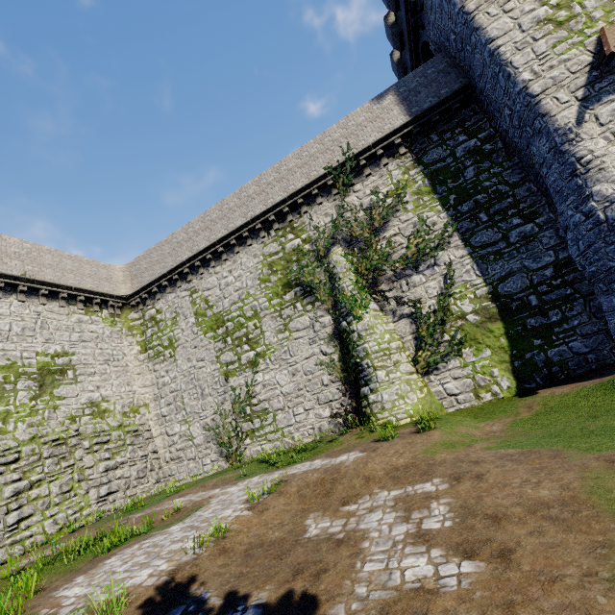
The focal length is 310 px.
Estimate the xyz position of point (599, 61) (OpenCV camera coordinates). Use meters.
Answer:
(9.84, -8.32, 10.38)

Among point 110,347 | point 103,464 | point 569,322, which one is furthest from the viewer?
point 110,347

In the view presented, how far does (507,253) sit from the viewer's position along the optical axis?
1356 cm

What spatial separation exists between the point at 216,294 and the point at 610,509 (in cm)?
1871

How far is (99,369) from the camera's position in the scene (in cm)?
1888

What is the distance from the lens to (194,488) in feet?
45.1

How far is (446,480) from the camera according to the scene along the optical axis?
22.6 feet

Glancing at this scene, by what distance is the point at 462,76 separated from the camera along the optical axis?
49.3 feet

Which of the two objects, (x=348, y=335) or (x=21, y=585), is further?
(x=348, y=335)

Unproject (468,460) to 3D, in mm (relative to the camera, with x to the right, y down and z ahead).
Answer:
(4061, 3867, 7758)

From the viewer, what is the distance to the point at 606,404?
8.97 meters

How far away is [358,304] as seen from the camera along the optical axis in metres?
14.9

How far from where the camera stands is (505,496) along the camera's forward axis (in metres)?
5.53

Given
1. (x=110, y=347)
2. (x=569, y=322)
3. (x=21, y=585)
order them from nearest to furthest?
(x=21, y=585), (x=569, y=322), (x=110, y=347)

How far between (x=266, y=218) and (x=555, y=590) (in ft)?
59.7

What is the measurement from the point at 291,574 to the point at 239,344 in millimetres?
13929

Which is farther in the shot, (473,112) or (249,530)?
(473,112)

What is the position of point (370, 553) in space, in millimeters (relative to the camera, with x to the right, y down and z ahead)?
(1051, 4098, 5133)

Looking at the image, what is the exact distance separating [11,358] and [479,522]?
799 inches

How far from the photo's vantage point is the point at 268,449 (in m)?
16.7

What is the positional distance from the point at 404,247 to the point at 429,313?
3604mm

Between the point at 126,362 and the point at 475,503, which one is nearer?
the point at 475,503

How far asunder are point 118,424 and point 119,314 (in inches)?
299
